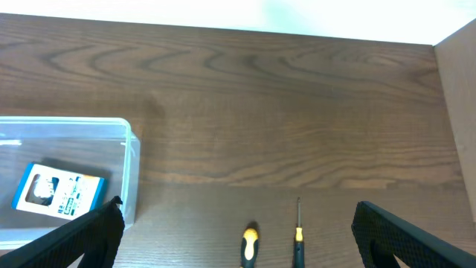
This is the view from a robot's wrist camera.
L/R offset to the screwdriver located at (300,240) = 115 mm to the right
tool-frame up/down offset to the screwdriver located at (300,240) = 287 mm down
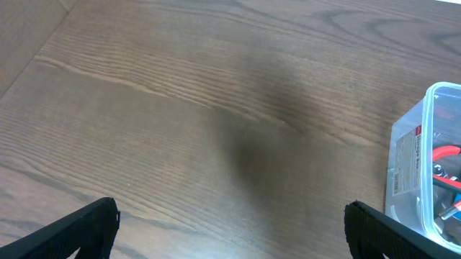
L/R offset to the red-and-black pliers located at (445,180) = 267 mm to the right
